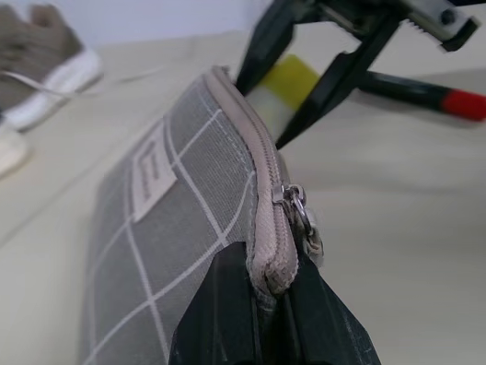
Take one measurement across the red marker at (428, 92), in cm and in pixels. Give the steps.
Physical size ≈ 1.9 cm
Opposite edges: (425, 107), (431, 84)
Size in the image = √((431 - 425)² + (107 - 84)²) = 24 px
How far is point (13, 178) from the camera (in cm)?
33.8
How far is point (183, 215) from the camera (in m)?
0.136
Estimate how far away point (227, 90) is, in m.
0.140
